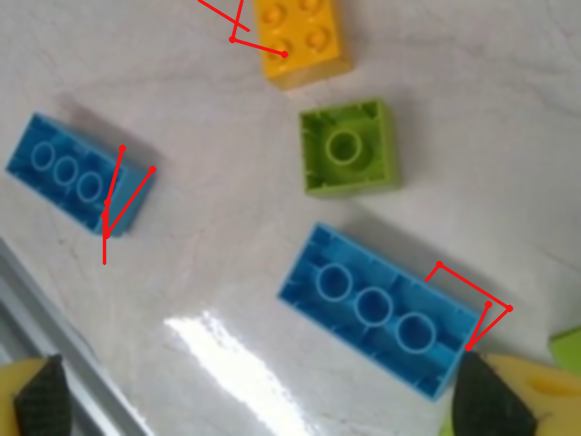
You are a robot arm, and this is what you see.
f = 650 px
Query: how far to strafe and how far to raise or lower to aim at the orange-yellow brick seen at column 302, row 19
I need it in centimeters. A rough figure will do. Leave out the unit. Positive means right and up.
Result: [+2, +1]
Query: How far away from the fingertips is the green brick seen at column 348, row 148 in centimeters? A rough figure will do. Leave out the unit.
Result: 16
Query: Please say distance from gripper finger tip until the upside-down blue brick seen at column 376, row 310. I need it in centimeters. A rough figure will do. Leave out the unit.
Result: 14
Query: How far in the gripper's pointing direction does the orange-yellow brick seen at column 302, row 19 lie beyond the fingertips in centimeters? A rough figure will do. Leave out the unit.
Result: 19
